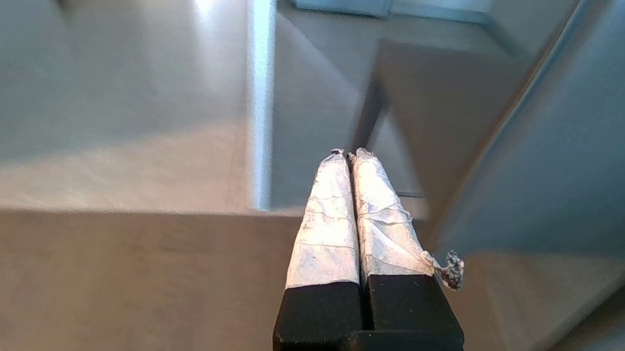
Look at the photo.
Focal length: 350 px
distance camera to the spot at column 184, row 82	153.2 cm.
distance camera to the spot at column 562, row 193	29.1 cm.
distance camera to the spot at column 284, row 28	210.8 cm.
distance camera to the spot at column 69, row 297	81.1 cm.
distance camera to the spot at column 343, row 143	136.0 cm.
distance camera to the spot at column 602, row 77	21.3 cm.
